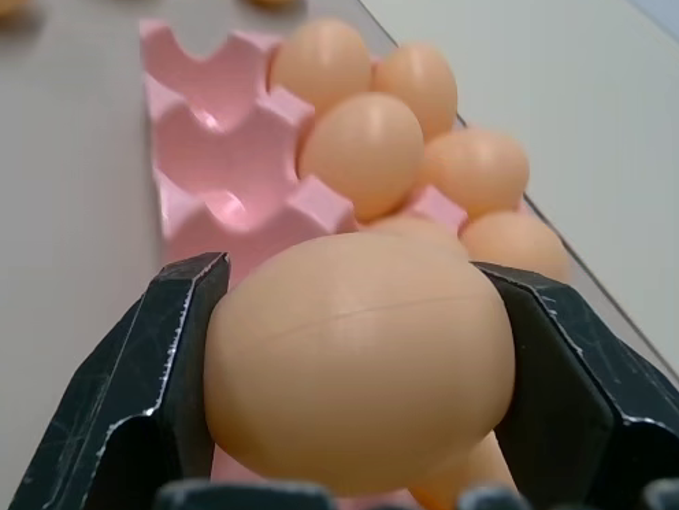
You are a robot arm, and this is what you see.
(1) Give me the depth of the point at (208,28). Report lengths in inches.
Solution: 10.2in.
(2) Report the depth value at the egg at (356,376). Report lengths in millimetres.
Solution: 71mm.
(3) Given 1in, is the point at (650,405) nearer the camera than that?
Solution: Nope.
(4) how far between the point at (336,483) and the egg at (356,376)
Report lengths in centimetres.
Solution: 1.6cm.
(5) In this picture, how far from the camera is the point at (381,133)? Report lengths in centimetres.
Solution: 18.0cm.
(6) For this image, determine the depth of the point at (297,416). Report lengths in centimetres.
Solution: 7.1cm.
